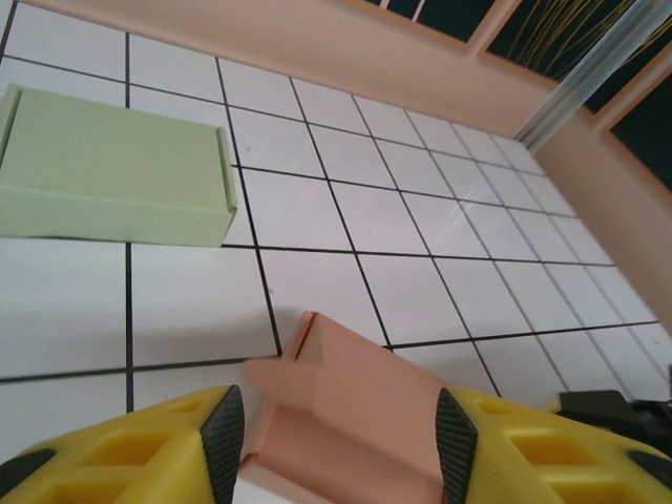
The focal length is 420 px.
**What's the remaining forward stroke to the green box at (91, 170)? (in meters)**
Around 0.205 meters forward.

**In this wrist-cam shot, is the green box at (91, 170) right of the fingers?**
no

